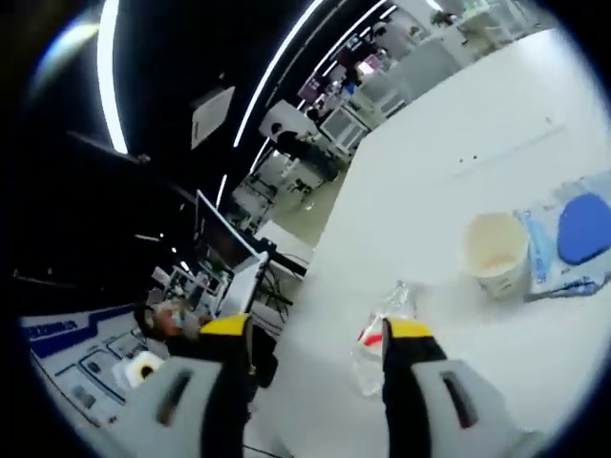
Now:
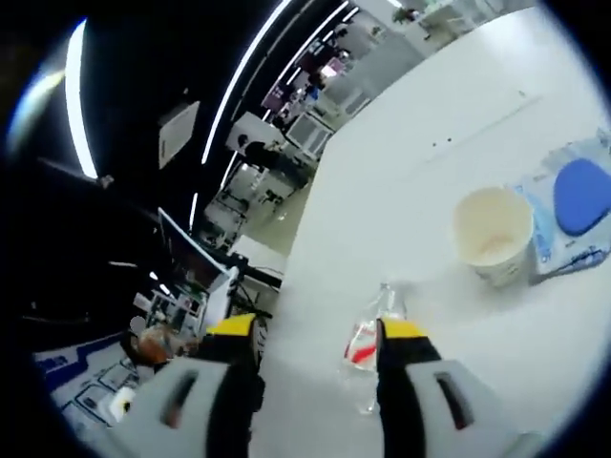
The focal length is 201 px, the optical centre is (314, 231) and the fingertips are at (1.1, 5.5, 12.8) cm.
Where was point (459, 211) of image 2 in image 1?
[468, 230]
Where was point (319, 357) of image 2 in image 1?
[334, 340]
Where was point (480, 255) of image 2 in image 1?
[484, 269]
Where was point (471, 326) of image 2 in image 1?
[469, 330]
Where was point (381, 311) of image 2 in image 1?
[394, 305]
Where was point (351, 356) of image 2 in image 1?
[366, 340]
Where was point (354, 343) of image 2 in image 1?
[369, 329]
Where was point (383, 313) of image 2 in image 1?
[396, 306]
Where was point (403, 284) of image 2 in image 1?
[416, 284]
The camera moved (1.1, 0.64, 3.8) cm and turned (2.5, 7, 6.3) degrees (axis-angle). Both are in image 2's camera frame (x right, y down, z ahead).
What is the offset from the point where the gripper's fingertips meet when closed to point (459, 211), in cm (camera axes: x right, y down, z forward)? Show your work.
In image 1: (468, 230)
Lens distortion: too large to triangulate
Estimated depth ≈ 13.5 cm
Right of the camera ≈ 12.1 cm
Down from the camera ≈ -1.7 cm
From the fingertips = (right, down, depth) − fingertips = (12.1, -1.7, 13.5) − (1.1, 5.5, 12.8) = (11.0, -7.2, 0.7) cm
Between the fingers? no
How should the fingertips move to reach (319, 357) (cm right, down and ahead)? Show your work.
In image 1: (334, 340)
Lens distortion: too large to triangulate
Estimated depth ≈ 28.8 cm
Right of the camera ≈ 0.7 cm
Down from the camera ≈ 21.0 cm
From the fingertips = (right, down, depth) − fingertips = (0.7, 21.0, 28.8) − (1.1, 5.5, 12.8) = (-0.4, 15.5, 16.0) cm
Between the fingers? no
